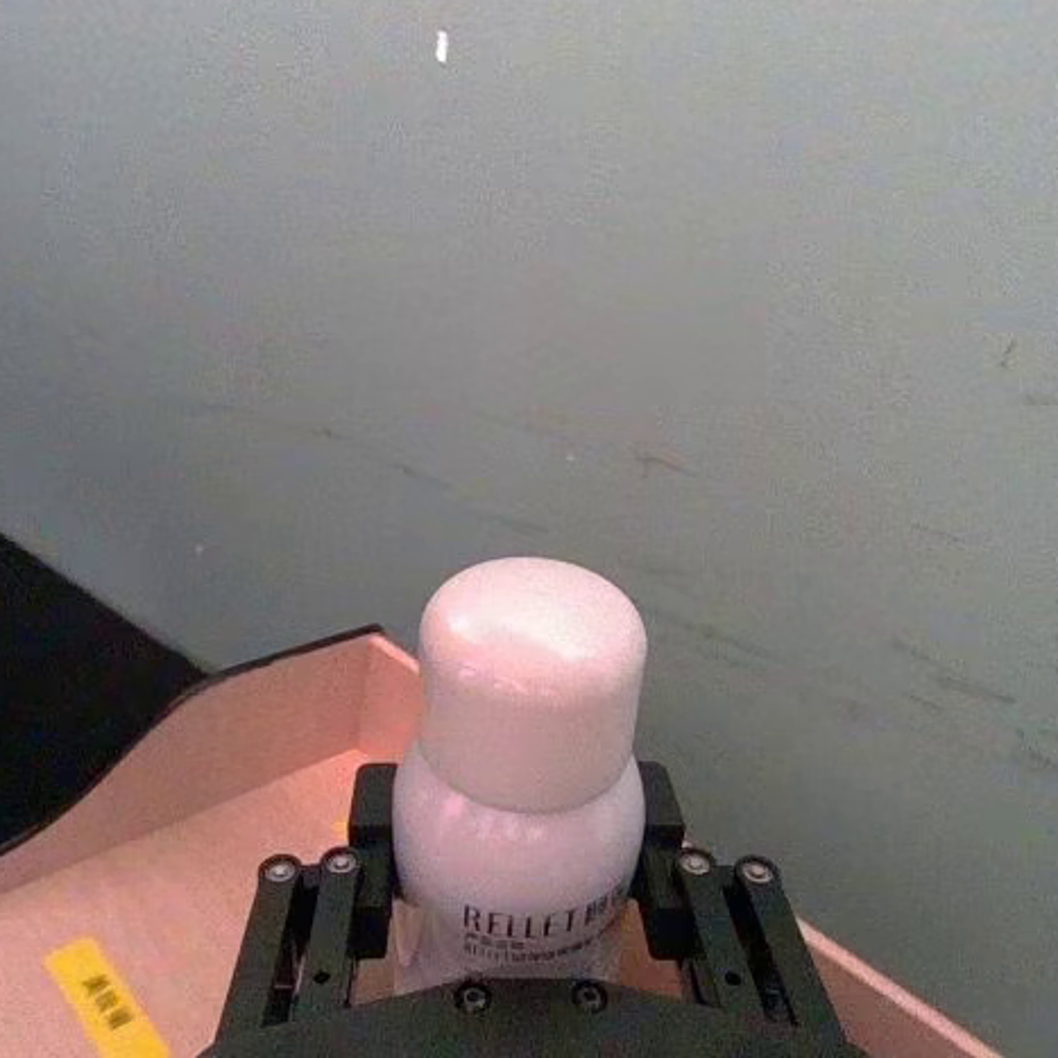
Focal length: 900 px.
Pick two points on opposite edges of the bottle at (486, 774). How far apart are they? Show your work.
Physical size ≈ 3.8 cm
Endpoints: (397, 774), (637, 774)
Apparent size = 637 − 397 = 240 px
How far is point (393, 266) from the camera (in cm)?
40.8
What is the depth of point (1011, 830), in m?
0.297
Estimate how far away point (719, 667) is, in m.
0.351
